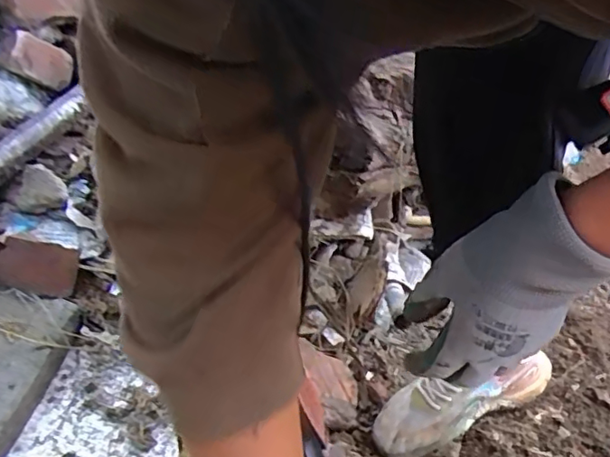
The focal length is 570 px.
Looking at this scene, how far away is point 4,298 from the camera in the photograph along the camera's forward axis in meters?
0.591

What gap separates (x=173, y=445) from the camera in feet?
1.934

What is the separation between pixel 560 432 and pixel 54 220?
2.202 ft

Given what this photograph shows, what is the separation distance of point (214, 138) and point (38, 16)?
675mm

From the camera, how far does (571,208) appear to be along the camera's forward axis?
1.014ft

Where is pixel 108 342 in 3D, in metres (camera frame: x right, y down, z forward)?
(-0.207, 0.127, 0.623)

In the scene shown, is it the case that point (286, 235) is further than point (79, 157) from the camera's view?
No

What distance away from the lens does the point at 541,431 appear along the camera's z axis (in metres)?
0.666

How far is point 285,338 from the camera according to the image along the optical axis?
1.102 ft

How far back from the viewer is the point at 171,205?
0.291 m

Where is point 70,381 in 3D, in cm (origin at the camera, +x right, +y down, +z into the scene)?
(-24.5, 16.7, 61.4)

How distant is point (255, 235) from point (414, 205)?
0.793 meters

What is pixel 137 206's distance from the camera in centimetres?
29.9

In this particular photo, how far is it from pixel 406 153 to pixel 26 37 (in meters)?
0.520

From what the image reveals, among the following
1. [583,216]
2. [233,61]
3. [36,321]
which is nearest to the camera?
[233,61]

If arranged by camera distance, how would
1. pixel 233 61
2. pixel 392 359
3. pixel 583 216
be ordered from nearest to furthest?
pixel 233 61, pixel 583 216, pixel 392 359

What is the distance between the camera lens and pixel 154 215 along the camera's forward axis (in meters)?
0.296

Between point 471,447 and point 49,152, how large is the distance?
629 mm

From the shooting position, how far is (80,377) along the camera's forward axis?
0.618 meters

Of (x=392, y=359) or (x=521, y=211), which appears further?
(x=392, y=359)

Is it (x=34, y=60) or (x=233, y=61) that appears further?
(x=34, y=60)

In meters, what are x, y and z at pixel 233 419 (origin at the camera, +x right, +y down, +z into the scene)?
(-0.040, 0.112, 0.321)

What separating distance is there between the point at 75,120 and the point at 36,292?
0.262 metres
